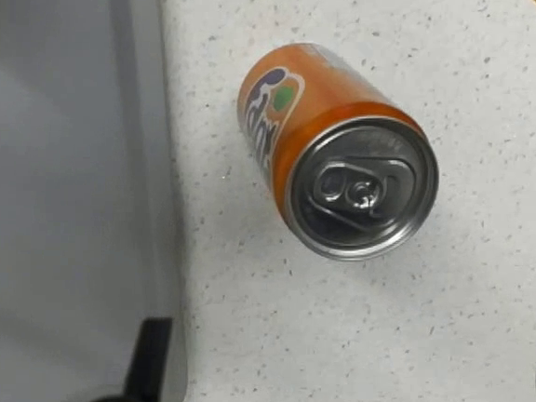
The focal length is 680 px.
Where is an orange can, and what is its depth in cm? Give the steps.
Pixel: (341, 150)
Edge pixels: (266, 180), (406, 114)
Size in the image = √((406 - 266)² + (180 - 114)²) = 155 px
Real size ≈ 5.1 cm
Distance = focal length × real size / size in the image = 680 × 5.1 / 155 = 22.4 cm
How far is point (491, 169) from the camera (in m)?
0.351
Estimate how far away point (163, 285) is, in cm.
34.7
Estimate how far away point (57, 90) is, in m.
0.298
